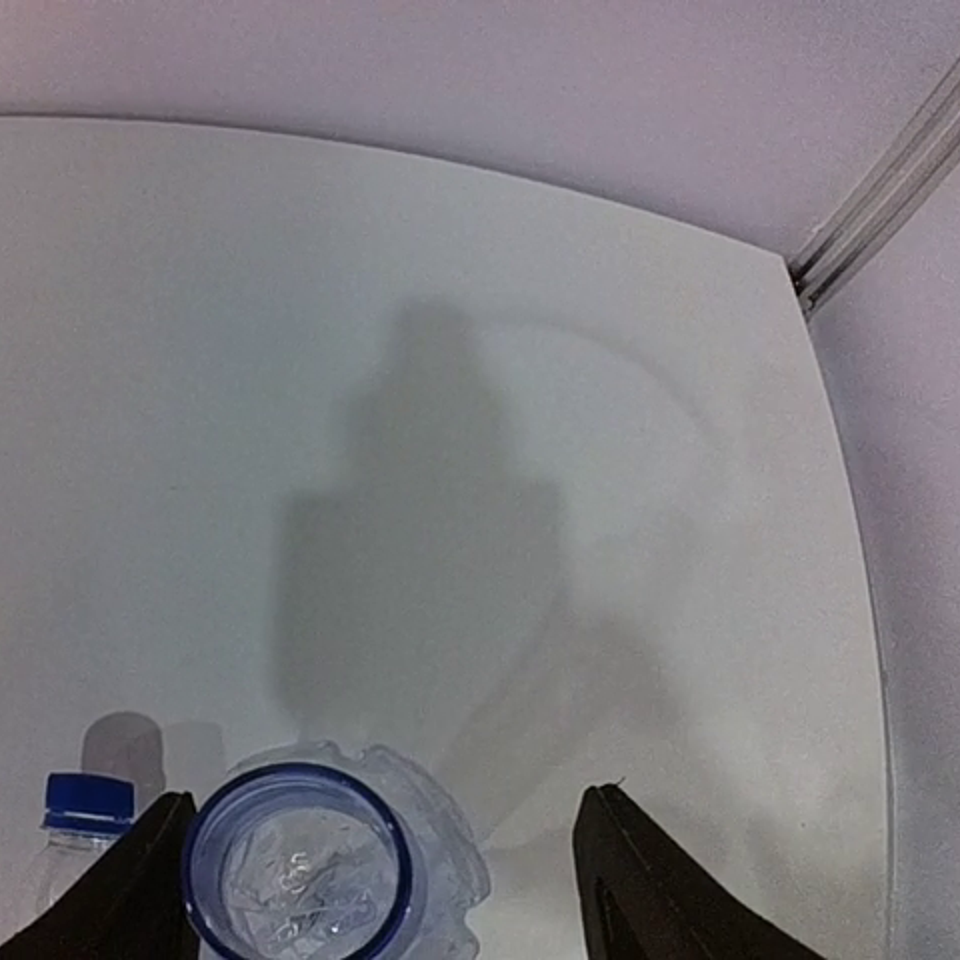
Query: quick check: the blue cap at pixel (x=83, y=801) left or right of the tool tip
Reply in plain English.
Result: The blue cap at pixel (x=83, y=801) is positioned to the gripper's left.
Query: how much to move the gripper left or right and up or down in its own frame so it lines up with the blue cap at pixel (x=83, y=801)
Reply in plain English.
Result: To center the blue cap at pixel (x=83, y=801) on the tool axis, the gripper moves 3.7 inches left and 3.2 inches down.
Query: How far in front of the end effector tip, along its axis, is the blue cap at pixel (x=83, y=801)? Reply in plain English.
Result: Moving straight along its axis, the tool tip reaches the level of the blue cap at pixel (x=83, y=801) after 2.5 inches.
